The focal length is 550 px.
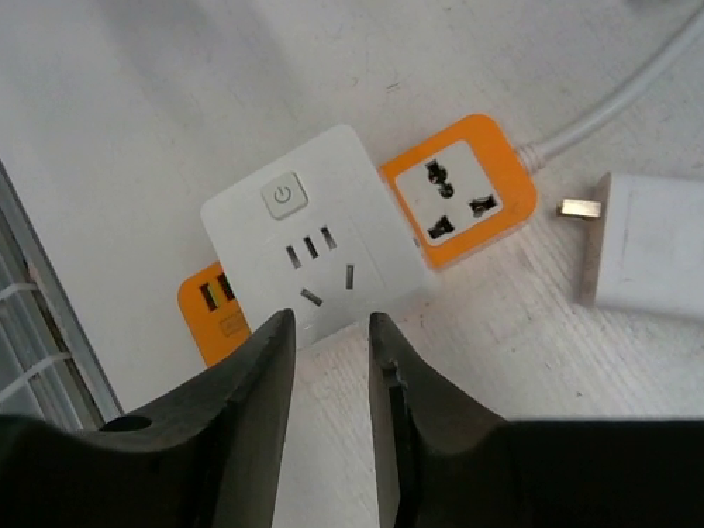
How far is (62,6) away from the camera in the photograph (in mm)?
312

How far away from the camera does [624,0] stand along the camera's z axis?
24.5 centimetres

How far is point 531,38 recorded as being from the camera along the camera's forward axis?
0.829ft

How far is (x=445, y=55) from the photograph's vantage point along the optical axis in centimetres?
26.1

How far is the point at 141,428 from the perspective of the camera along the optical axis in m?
0.073

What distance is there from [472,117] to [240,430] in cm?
18.4

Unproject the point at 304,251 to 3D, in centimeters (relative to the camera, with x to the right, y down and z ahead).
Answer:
(-1.5, -0.4, 17.3)

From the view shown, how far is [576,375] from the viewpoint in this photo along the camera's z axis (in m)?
0.238

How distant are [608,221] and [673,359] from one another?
70mm

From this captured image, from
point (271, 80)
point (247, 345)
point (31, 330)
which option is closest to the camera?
point (247, 345)

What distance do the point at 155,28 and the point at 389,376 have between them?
0.271 metres

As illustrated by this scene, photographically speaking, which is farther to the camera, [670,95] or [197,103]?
[197,103]

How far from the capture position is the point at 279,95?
0.278 meters

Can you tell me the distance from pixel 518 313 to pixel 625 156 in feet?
0.272

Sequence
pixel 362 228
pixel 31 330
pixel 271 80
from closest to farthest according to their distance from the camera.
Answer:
1. pixel 362 228
2. pixel 271 80
3. pixel 31 330

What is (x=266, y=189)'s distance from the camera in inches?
7.02

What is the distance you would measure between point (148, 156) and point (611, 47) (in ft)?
0.763

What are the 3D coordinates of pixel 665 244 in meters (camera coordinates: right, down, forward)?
(0.118, -0.007, 0.206)

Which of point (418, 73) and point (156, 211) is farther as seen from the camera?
point (156, 211)

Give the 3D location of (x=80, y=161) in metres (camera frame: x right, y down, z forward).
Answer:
(-0.149, -0.056, 0.301)

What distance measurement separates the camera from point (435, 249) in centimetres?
22.4

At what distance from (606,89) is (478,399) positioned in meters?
0.150
